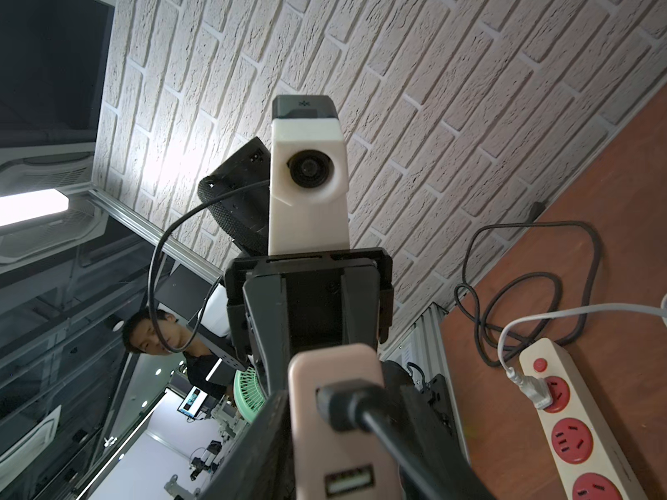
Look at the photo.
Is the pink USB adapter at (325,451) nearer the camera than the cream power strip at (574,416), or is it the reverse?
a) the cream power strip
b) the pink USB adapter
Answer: b) the pink USB adapter
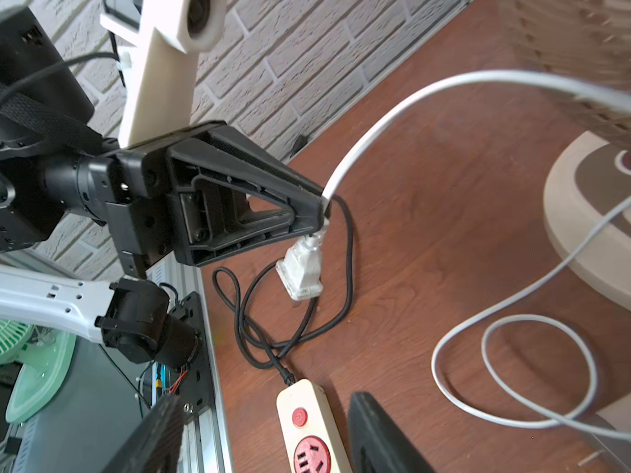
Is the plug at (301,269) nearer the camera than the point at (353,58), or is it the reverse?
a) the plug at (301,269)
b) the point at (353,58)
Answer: a) the plug at (301,269)
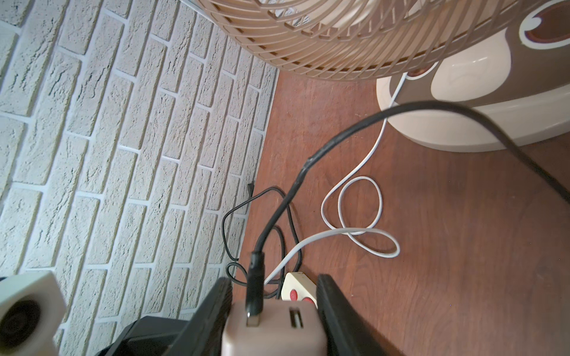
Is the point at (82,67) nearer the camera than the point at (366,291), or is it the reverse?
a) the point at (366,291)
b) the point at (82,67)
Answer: a) the point at (366,291)
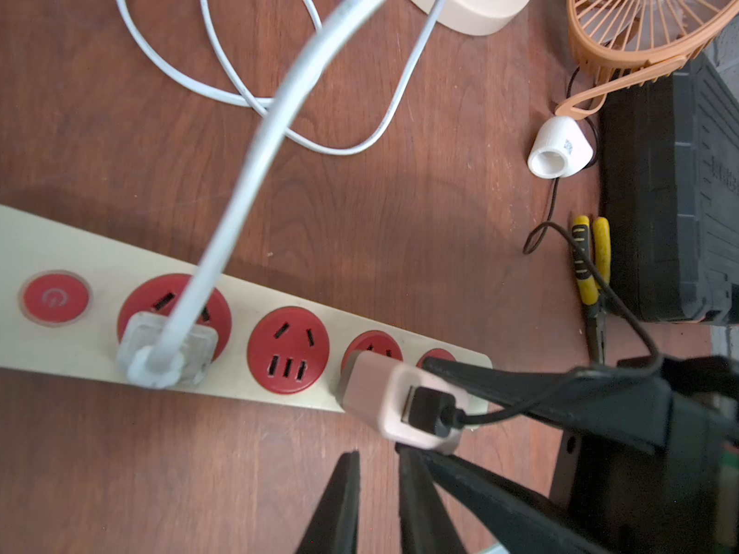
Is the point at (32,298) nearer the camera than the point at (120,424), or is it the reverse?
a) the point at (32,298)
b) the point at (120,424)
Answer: a) the point at (32,298)
